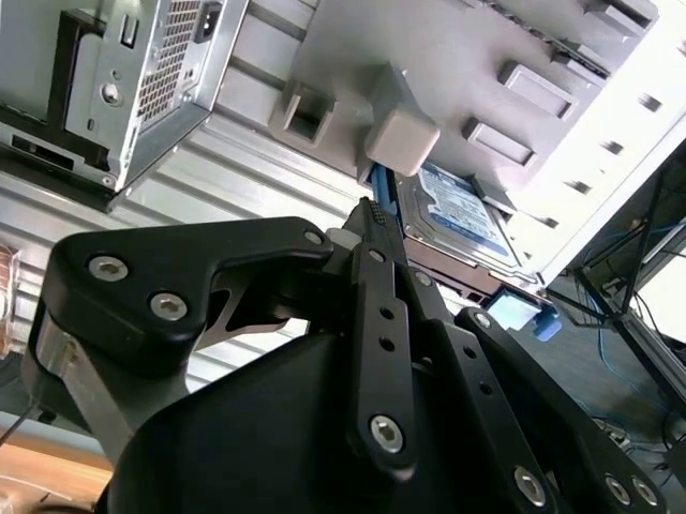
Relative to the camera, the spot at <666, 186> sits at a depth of 46.8 inches.
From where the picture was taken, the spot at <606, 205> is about 14.8 inches away.
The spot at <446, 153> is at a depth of 13.6 inches.
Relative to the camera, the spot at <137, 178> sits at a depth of 8.7 inches.
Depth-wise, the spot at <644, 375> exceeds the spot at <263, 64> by 50.3 inches.
